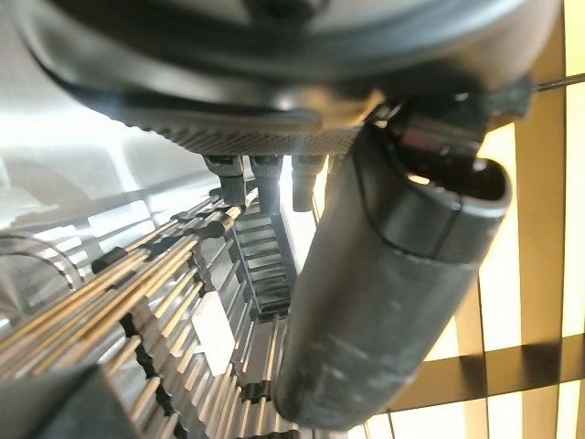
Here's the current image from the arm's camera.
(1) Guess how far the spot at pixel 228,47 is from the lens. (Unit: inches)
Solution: 1.8
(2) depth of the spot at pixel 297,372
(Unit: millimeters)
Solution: 64
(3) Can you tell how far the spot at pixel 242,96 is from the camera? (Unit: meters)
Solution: 0.054
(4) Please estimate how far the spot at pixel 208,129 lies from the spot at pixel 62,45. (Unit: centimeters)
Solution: 2.8
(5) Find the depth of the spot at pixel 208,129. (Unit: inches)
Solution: 2.6
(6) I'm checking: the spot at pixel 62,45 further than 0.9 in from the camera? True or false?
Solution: true
